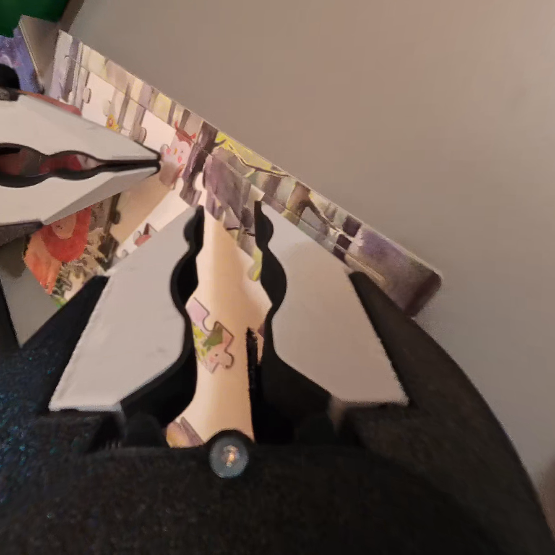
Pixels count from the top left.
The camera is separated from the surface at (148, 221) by 21 cm.
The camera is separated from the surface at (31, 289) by 32 cm.
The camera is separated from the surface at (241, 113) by 16 cm.
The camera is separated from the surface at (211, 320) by 20 cm.
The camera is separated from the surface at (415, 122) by 13 cm.
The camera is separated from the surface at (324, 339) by 8 cm.
